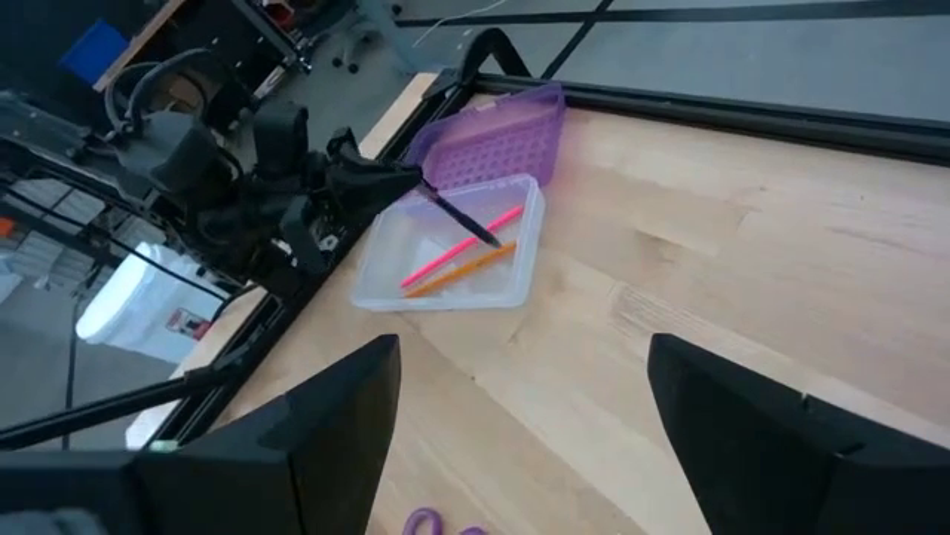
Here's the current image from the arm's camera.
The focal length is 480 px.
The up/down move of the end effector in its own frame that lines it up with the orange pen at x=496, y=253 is 9.7 cm down.
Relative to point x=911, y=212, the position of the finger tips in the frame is lower.
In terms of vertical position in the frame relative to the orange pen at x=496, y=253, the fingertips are further down.
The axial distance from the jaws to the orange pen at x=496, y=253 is 35.8 cm.
